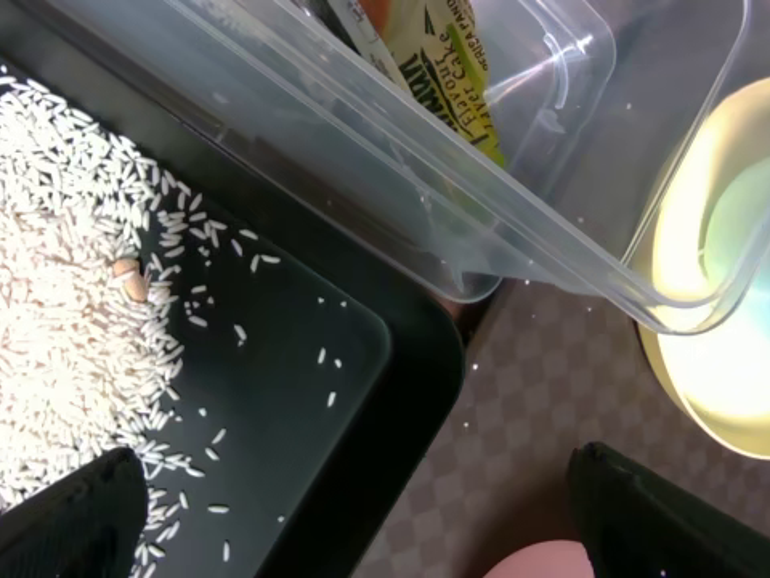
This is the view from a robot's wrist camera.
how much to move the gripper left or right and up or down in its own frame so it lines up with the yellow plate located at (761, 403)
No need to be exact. It's 21 centimetres right and 10 centimetres down in the gripper's frame.
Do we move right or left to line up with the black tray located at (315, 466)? Left, as far as I can tell.
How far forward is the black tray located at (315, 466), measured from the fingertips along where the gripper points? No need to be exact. Around 8 centimetres to go.
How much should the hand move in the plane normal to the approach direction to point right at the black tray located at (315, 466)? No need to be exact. To line the gripper up with the black tray located at (315, 466) in its own frame, it should move 1 centimetre left and 8 centimetres down.
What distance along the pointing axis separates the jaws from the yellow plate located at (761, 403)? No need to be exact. About 14 centimetres.
